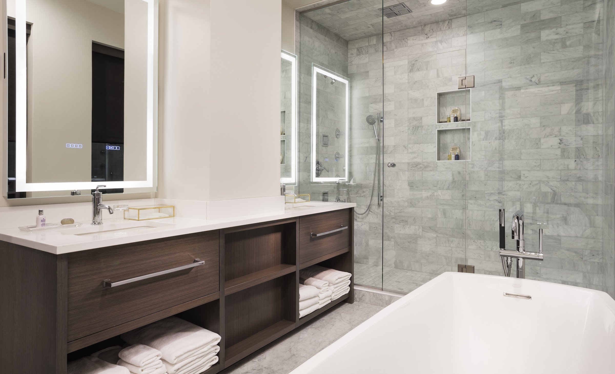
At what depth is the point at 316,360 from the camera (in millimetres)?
1056

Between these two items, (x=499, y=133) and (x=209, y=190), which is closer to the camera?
(x=209, y=190)

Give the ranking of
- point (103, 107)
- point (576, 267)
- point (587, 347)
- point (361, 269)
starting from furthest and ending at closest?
point (361, 269)
point (576, 267)
point (103, 107)
point (587, 347)

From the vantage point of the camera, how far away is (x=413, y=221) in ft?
9.80

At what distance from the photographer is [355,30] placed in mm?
3234

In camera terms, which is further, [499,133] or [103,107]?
[499,133]

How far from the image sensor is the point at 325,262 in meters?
3.11

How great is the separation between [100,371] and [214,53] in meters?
1.58

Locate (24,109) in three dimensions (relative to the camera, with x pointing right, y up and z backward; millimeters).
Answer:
(-1269, 348, -1602)

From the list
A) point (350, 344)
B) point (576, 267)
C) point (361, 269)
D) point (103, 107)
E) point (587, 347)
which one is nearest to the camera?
point (350, 344)

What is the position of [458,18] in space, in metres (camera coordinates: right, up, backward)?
(1.22, 1.37, -2.89)

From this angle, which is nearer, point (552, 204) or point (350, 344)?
point (350, 344)

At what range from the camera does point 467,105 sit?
8.55 ft

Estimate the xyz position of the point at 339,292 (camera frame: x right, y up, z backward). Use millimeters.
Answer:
(251, -837, -2830)

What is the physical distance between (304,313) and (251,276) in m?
0.59

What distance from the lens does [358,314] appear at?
2.79m

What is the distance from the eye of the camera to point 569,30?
2238 millimetres

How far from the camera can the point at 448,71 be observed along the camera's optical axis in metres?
2.80

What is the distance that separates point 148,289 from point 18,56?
119cm

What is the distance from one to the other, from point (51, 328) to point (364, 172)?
2.45m

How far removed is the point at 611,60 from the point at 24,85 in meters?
2.96

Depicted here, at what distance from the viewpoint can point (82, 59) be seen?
70.7 inches

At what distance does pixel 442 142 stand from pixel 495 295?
1331 millimetres
